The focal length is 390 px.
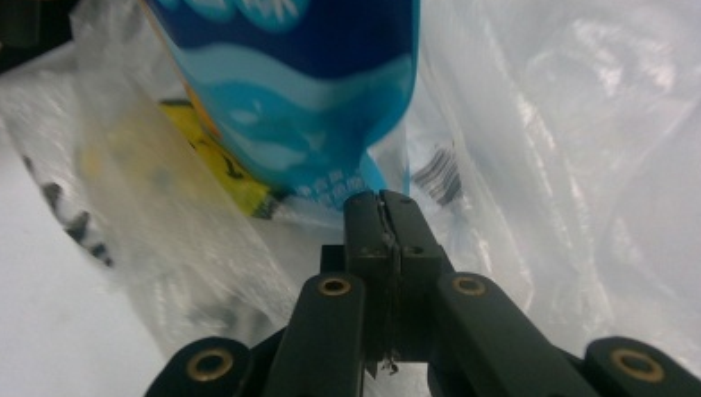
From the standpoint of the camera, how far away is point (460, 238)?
5.60 inches

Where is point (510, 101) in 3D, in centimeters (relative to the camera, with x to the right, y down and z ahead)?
(7.0, -4.3, 17.2)

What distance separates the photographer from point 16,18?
0.22m

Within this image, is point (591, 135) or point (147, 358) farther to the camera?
point (591, 135)

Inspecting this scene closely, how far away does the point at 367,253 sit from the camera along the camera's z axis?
0.08 meters

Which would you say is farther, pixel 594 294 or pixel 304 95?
pixel 594 294

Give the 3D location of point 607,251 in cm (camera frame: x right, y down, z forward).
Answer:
(8.8, 1.8, 13.4)

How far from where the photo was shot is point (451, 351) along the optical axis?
2.58 inches

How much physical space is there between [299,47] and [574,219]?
0.382ft

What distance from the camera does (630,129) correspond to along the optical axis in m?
0.16

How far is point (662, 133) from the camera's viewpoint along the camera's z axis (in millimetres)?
155

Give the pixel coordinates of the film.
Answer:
(592, 167)

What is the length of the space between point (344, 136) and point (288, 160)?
22 millimetres

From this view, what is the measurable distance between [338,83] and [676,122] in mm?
151

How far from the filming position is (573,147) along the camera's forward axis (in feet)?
0.51

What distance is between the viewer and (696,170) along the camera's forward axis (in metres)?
0.15

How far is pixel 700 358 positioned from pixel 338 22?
0.14 meters

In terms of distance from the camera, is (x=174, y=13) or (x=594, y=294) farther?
(x=594, y=294)
